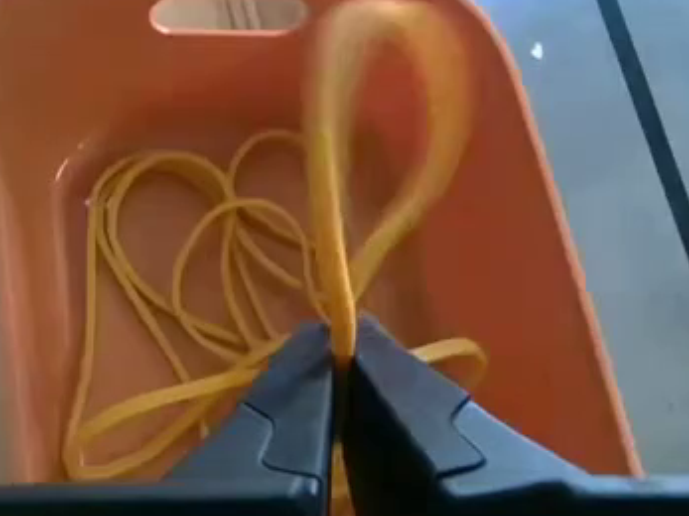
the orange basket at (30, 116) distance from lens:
12 centimeters.
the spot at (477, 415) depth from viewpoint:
7 centimeters.
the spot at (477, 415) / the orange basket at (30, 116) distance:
10 centimeters.
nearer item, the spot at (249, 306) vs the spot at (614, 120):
The spot at (249, 306).
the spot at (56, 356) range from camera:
13 centimeters.
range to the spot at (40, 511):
3 centimeters.
